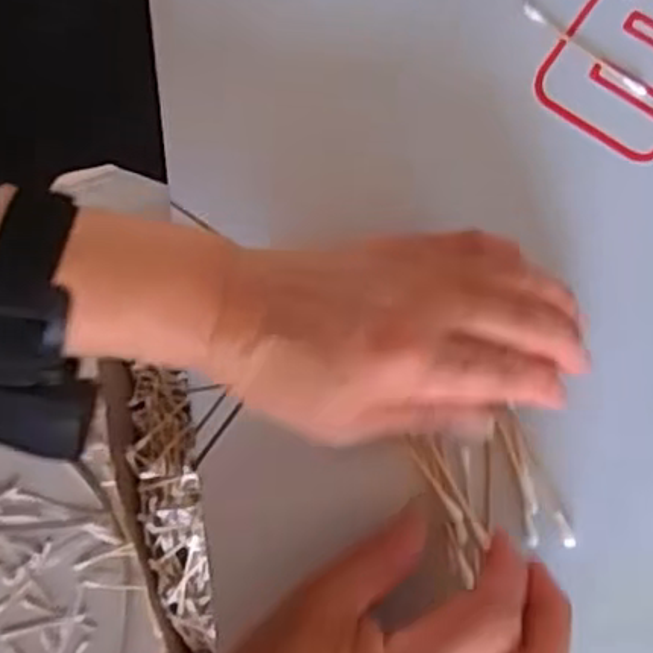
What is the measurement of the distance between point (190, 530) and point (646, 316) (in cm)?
49.2

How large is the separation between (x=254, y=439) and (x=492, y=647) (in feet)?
0.465

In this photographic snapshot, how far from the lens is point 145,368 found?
0.864 metres

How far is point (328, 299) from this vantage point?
34.0cm

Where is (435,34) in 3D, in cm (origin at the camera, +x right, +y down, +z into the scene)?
(5.3, -14.4, 43.2)

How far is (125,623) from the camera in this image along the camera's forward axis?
0.843m

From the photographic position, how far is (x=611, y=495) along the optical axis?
0.388 m

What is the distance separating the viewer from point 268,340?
33.7 cm

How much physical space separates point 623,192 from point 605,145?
0.082ft

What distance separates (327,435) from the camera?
348 millimetres

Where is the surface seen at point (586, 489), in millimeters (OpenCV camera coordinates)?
(113, 70, 391)

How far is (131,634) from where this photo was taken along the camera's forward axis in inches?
33.03

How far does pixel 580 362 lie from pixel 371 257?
9.8 centimetres

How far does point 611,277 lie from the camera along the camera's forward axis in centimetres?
39.7

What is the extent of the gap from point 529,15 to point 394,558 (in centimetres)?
25.5

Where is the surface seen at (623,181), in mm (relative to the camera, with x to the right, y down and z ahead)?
(138, -67, 402)

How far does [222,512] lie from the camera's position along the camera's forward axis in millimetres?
411
